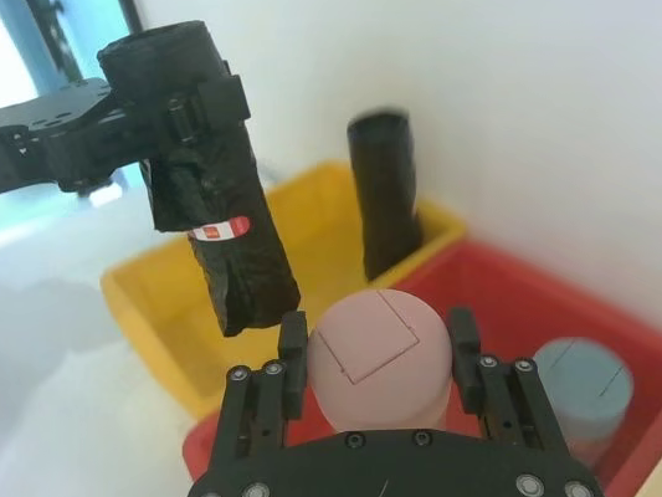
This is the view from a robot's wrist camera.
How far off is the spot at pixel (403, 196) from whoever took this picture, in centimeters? 34.1 centimeters
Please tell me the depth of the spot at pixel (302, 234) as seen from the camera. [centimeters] 49.3 centimeters
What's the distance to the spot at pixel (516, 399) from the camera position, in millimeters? 140 millimeters
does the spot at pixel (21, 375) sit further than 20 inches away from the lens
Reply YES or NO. NO
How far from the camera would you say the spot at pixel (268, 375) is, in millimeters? 148 millimeters
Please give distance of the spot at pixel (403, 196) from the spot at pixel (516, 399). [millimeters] 216 millimeters
